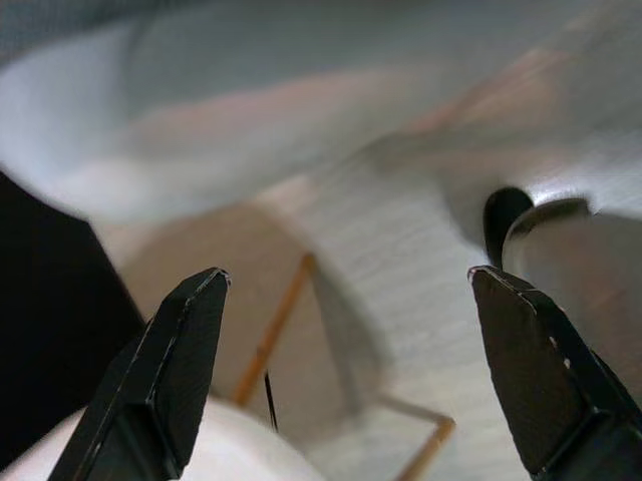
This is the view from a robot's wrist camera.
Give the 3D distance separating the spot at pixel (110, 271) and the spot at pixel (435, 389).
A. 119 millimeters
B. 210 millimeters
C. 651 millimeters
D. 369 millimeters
C
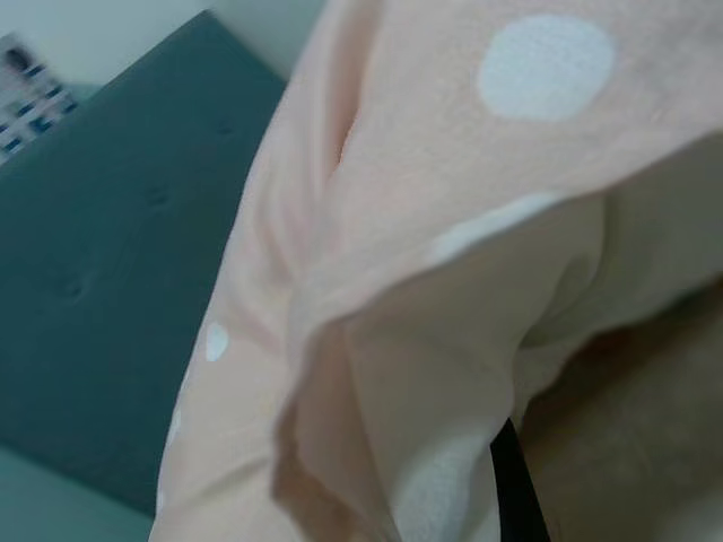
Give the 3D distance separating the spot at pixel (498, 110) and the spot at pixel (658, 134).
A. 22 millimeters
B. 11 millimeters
A
